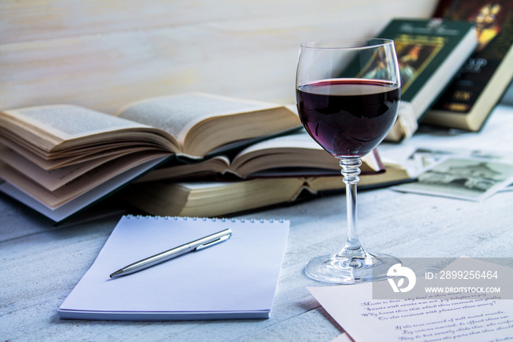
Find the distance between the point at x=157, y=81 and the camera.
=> Approx. 908 mm
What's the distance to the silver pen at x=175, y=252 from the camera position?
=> Approx. 599 mm
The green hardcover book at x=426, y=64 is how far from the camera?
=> Approx. 950 mm
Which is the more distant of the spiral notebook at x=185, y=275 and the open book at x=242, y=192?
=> The open book
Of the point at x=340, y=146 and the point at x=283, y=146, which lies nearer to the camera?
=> The point at x=340, y=146
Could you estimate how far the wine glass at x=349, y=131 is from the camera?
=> Approx. 550 mm
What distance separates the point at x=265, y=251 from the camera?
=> Approx. 612 mm
